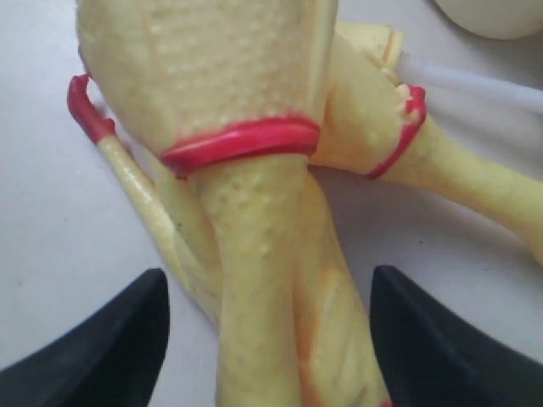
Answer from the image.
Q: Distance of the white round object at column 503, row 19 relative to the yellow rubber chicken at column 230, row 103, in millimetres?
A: About 228 mm, straight-line.
